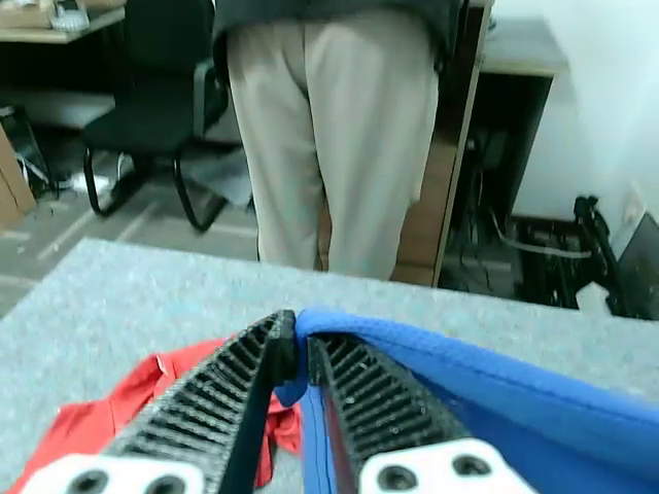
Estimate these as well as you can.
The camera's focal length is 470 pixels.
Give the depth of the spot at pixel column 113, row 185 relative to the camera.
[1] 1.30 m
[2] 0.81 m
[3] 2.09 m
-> 3
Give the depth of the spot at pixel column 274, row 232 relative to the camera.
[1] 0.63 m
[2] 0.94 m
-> 2
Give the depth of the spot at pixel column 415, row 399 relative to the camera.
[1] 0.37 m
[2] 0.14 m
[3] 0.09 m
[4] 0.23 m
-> 3
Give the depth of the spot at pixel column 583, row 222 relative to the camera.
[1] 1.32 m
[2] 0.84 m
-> 1
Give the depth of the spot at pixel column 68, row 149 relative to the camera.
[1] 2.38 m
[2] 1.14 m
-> 1
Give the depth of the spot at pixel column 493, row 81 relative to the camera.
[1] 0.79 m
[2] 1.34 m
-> 2
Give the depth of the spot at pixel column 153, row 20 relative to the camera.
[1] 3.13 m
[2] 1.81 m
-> 2
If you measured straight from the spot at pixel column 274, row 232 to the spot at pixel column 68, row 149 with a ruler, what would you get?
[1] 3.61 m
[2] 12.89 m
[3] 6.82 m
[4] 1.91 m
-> 4
